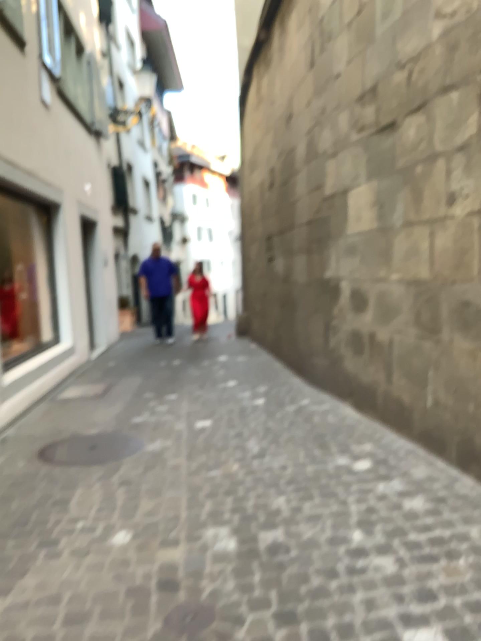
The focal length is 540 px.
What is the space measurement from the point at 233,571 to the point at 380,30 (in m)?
3.40

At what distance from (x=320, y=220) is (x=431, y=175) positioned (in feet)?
5.78

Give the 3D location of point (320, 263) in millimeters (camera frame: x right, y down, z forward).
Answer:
(725, -451, 4828)

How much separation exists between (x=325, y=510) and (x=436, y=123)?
217 centimetres

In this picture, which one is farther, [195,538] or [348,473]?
[348,473]

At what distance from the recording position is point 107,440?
392 centimetres

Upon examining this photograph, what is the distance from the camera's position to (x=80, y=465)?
343cm

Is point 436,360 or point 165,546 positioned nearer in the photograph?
point 165,546

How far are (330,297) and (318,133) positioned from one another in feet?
4.95

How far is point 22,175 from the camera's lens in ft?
15.3

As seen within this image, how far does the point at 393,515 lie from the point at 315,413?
68.9 inches

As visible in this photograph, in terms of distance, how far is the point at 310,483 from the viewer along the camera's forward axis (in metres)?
2.92

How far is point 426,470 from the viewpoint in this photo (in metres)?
2.93

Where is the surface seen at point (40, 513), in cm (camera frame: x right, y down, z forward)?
(-103, 103, 279)

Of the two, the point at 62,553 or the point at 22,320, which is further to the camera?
the point at 22,320

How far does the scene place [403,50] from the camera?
3.36 metres

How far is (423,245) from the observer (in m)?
3.21

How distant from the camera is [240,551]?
2301 millimetres

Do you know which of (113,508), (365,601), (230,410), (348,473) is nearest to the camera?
(365,601)

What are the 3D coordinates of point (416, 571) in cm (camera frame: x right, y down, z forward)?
(67, 97, 204)

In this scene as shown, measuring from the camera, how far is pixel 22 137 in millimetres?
4824

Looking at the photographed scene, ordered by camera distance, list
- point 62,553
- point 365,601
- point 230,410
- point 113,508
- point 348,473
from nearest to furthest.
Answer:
point 365,601, point 62,553, point 113,508, point 348,473, point 230,410

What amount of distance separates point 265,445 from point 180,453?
569 millimetres
